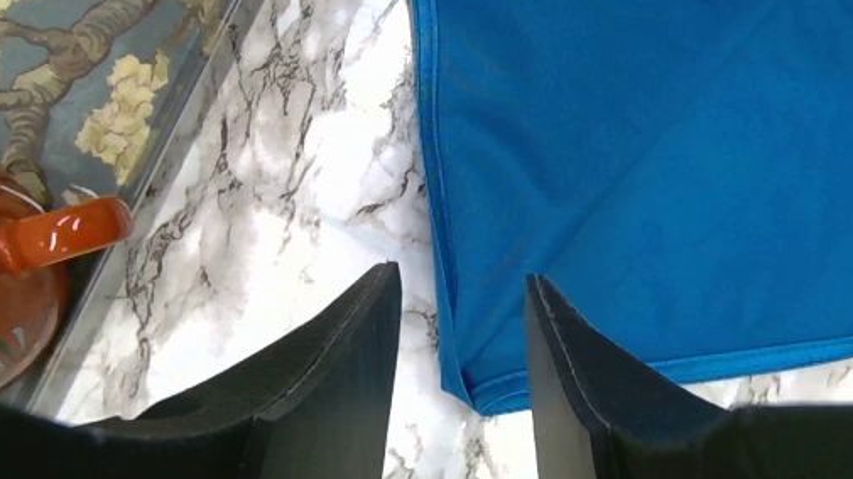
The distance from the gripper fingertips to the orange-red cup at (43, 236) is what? 115 millimeters
